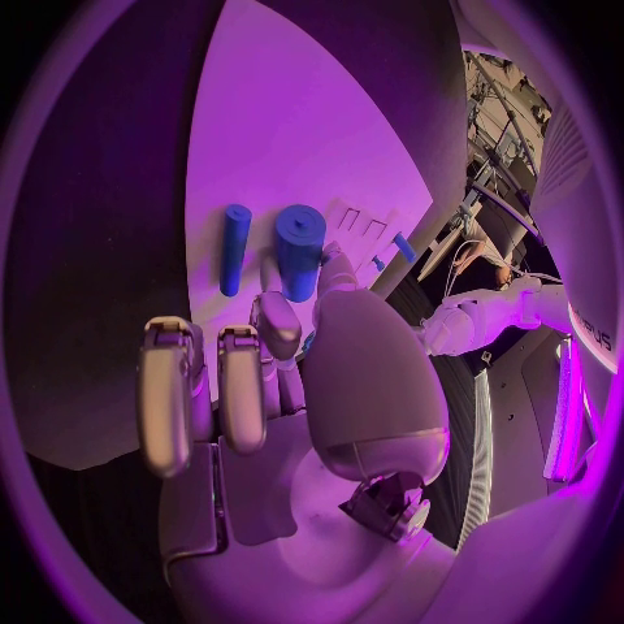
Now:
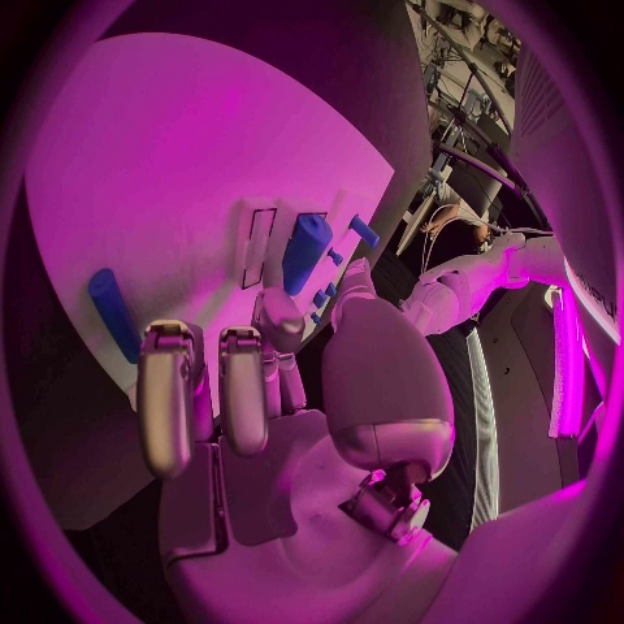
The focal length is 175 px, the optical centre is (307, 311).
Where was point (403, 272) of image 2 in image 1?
[422, 299]
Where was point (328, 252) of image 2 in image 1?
[372, 259]
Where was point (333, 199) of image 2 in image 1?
[387, 214]
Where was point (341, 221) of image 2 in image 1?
[388, 234]
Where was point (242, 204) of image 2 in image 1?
[335, 199]
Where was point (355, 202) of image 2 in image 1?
[401, 221]
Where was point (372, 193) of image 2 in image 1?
[413, 216]
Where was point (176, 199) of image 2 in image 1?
[300, 177]
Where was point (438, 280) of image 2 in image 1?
[458, 306]
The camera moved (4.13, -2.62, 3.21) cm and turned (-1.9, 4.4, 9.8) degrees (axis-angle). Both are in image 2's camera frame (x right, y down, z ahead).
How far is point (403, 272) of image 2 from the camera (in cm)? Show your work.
In image 1: (422, 299)
Lens distortion: too large to triangulate
Depth ≈ 215.0 cm
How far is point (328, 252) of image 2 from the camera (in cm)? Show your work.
In image 1: (372, 259)
Lens distortion: too large to triangulate
Depth ≈ 23.0 cm
